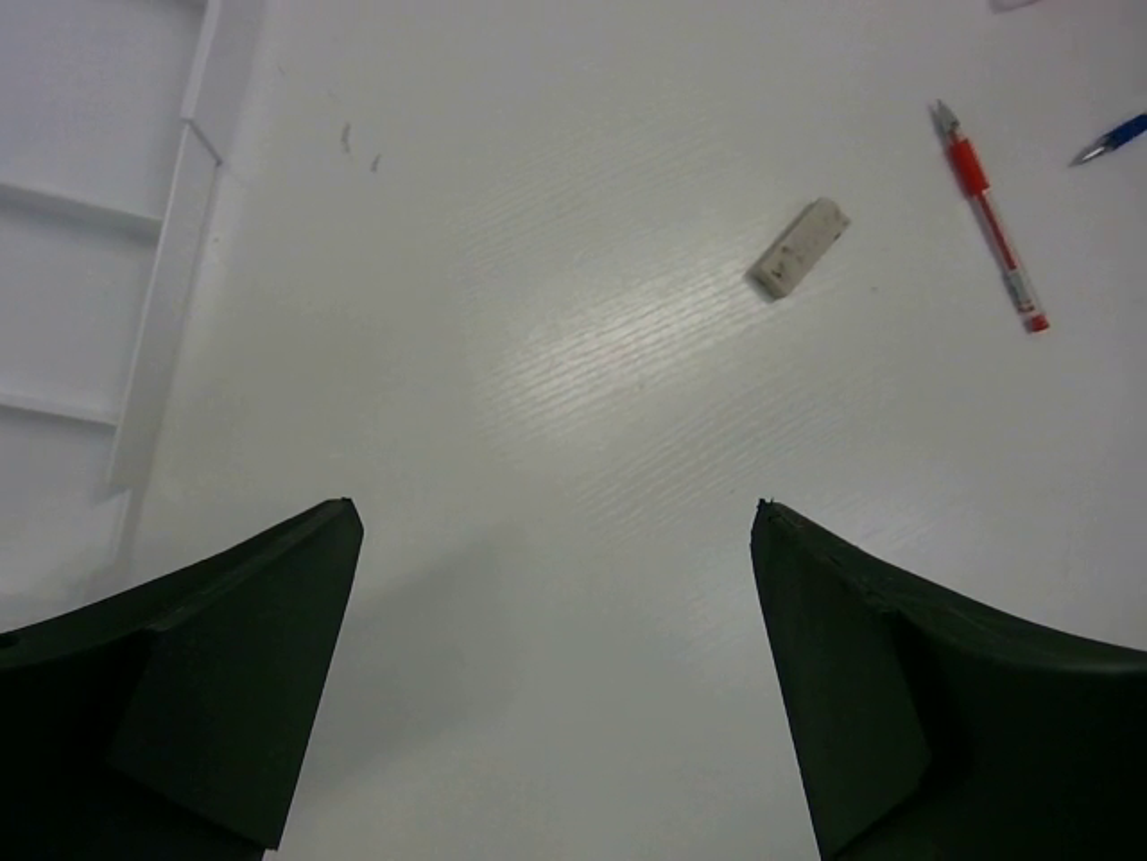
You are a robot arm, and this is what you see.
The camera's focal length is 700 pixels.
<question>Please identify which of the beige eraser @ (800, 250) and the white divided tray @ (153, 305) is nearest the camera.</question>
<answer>the white divided tray</answer>
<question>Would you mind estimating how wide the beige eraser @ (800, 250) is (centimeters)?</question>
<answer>approx. 2.3 centimeters</answer>
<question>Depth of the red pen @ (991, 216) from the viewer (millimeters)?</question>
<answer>approx. 381 millimeters</answer>
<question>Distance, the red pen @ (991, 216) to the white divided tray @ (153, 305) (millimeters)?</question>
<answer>approx. 411 millimeters</answer>
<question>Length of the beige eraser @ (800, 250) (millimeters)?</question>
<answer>approx. 60 millimeters</answer>
